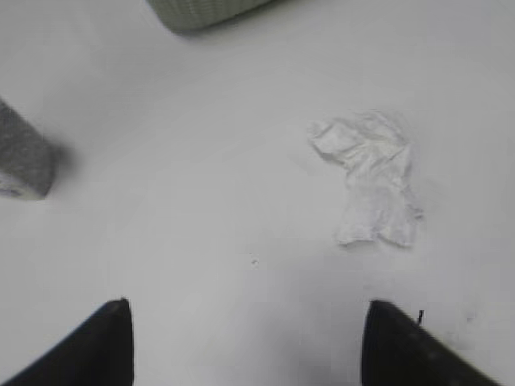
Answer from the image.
**Tell me whether the white waste paper wad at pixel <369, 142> is left or right of the pale green basket at pixel <187, 6> in the image.**
right

**To get to the white waste paper wad, what vertical direction in the photo does the pale green basket at pixel <187, 6> need to move in?**
down

